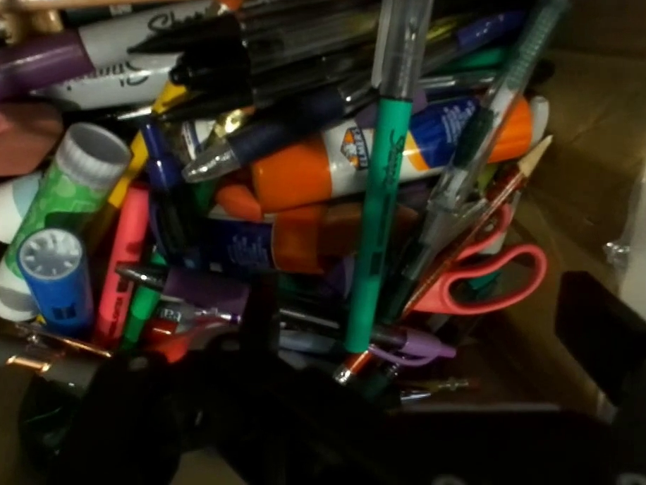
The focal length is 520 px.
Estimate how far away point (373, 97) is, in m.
0.175
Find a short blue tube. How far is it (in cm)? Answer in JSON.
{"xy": [61, 294], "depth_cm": 15.6}
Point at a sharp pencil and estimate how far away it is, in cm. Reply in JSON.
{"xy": [505, 189], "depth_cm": 20.6}
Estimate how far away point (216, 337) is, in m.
0.117
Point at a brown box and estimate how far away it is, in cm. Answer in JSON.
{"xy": [614, 111], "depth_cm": 17.4}
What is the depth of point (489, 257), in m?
0.229
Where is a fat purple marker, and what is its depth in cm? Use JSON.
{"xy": [29, 65], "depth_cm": 14.6}
